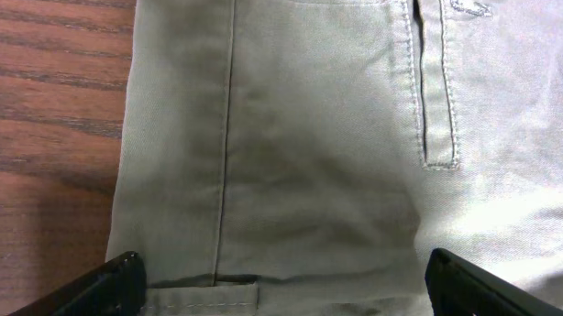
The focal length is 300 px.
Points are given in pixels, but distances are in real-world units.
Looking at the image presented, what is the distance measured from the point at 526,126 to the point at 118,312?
0.580 feet

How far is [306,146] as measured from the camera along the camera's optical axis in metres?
0.113

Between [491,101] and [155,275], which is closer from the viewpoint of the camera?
[155,275]

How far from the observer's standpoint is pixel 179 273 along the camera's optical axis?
3.90 inches

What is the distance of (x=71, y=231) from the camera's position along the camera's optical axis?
95mm

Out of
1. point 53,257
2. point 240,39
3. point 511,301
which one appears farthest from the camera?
point 240,39

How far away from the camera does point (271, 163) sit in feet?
0.364

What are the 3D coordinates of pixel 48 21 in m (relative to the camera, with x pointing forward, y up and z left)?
(0.102, 0.048, 0.081)

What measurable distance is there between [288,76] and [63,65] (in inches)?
3.13

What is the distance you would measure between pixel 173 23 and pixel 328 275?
0.110 meters

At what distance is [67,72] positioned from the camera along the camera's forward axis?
101 millimetres

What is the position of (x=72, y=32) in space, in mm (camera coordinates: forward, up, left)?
(104, 44, 74)

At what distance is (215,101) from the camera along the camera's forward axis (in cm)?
11.0

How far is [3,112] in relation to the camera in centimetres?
9.5

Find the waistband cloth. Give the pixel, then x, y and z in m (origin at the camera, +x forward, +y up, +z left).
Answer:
[303, 179], at (0.112, -0.008, -0.008)

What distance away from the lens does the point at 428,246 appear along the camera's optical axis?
11.7 cm

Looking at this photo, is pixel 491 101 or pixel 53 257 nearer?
pixel 53 257

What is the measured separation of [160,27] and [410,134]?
106mm
